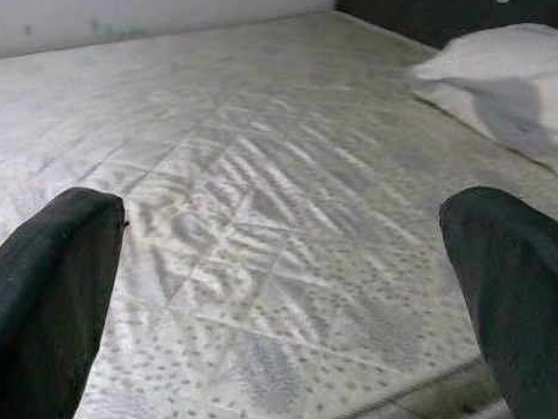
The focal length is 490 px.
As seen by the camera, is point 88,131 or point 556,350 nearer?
point 556,350

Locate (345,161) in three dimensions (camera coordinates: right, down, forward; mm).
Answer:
(117, -86, 885)

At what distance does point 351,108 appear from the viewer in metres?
1.069

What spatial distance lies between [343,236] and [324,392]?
0.816 ft

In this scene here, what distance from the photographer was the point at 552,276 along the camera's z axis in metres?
0.074

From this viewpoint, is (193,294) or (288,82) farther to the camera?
(288,82)

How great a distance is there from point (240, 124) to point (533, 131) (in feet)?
1.757

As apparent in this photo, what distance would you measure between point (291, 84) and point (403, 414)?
2.735ft

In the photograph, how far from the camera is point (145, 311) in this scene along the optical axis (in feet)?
1.957

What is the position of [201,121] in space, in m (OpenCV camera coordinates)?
(-0.161, -0.183, 1.007)

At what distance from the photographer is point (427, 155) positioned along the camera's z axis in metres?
0.911

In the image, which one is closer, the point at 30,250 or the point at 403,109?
the point at 30,250

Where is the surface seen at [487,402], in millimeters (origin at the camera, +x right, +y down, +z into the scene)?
(224, 208, 566)

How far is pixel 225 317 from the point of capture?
0.592 meters

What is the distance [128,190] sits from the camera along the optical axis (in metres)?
0.799

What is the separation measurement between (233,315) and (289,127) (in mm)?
493

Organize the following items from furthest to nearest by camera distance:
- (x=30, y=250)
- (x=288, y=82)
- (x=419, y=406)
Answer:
(x=288, y=82), (x=419, y=406), (x=30, y=250)

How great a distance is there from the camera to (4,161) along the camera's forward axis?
0.869 m

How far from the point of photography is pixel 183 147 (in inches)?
36.06

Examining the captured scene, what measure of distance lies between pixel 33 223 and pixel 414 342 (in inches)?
21.65

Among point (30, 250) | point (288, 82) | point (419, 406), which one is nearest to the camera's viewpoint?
point (30, 250)

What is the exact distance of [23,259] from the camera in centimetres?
6.8
